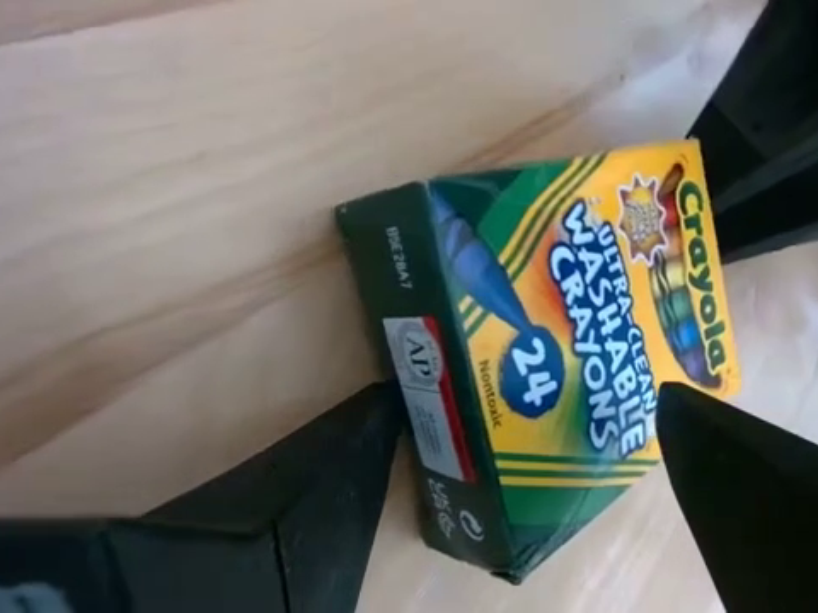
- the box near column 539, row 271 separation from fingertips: 27 mm.
